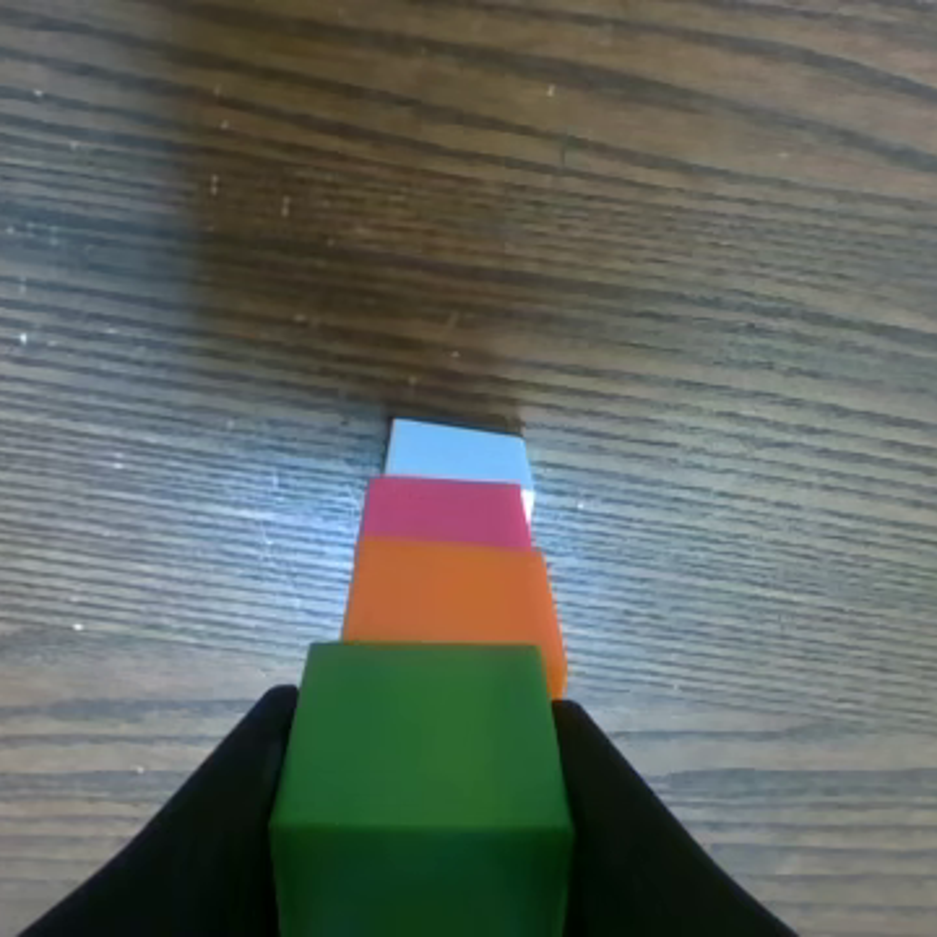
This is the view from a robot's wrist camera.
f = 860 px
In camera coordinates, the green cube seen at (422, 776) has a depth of 3.1in.
